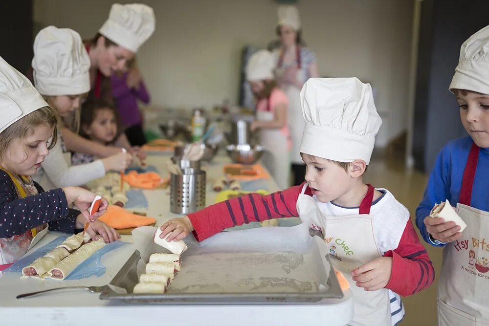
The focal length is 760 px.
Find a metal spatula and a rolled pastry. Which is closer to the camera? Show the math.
Metal spatula: pixel (58, 289), depth ≈ 140.2 cm
Rolled pastry: pixel (75, 260), depth ≈ 154.8 cm
Compare the depths: 140.2 < 154.8
Closer: metal spatula
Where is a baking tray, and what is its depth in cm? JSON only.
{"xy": [236, 276], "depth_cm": 151.8}
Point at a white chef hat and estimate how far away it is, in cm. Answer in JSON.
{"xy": [338, 119], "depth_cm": 163.6}
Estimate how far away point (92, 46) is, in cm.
281.7
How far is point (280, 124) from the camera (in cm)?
368.3
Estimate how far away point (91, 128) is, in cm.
289.2
